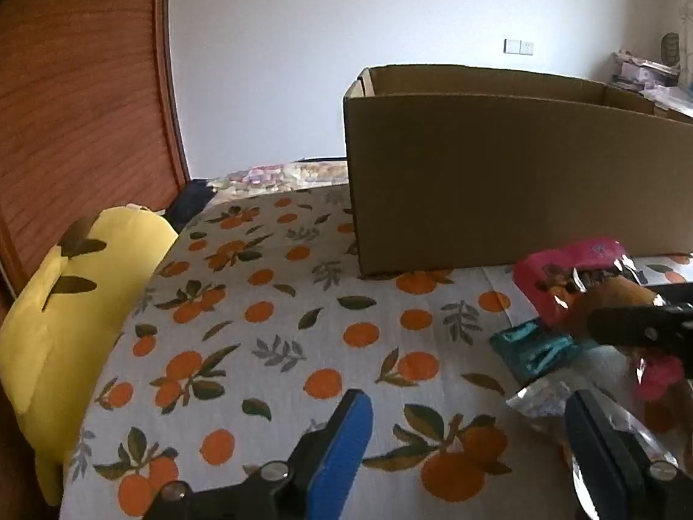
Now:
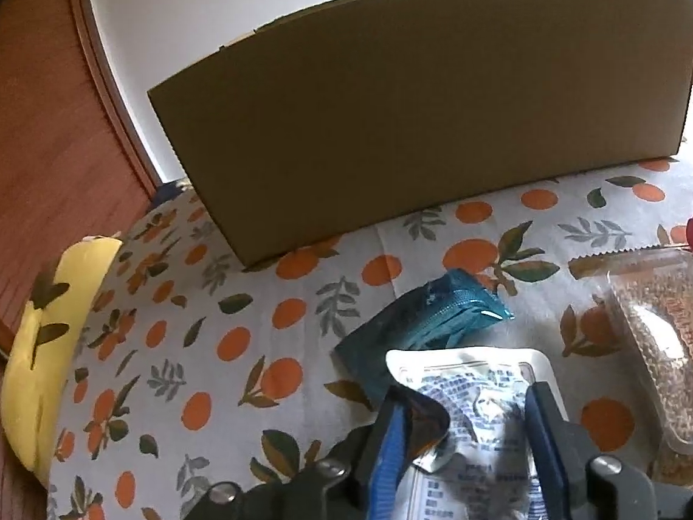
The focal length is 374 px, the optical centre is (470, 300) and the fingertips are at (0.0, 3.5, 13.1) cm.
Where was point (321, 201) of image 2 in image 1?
[451, 239]
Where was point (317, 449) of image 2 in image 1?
[460, 421]
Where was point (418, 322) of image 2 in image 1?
[540, 340]
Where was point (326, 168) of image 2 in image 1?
[466, 215]
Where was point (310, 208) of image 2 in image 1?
[440, 242]
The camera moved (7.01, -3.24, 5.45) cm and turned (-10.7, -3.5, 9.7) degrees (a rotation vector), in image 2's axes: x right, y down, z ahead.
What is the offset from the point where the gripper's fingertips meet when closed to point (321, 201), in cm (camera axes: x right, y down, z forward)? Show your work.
Match in image 1: (451, 239)
Lens distortion: too large to triangulate
Estimated depth: about 18.3 cm
Right of the camera: about -7.9 cm
Down from the camera: about -5.3 cm
Offset = (right, down, depth) - fingertips = (-7.9, -5.3, 18.3) - (0.0, 3.5, 13.1) = (-7.9, -8.8, 5.2) cm
Would closing now pinch that exact spot? no
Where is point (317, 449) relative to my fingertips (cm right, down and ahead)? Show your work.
Match in image 1: (460, 421)
Lens distortion: too large to triangulate
Estimated depth: about 12.3 cm
Right of the camera: about -5.7 cm
Down from the camera: about 5.6 cm
Offset = (right, down, depth) - fingertips = (-5.7, 5.6, 12.3) - (0.0, 3.5, 13.1) = (-5.7, 2.1, -0.8) cm
Would closing now pinch that exact spot? no
